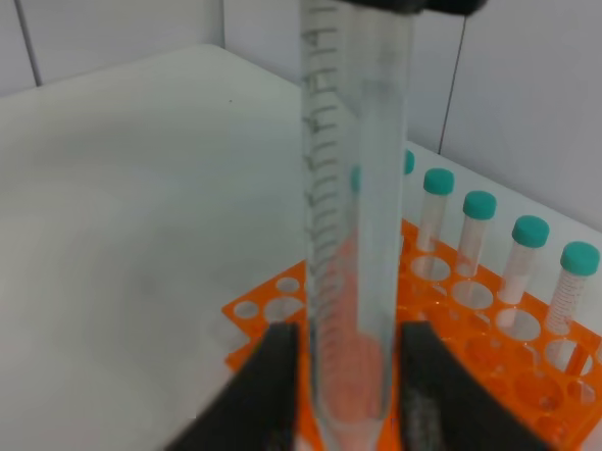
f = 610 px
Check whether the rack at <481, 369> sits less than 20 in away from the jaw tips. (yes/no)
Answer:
yes
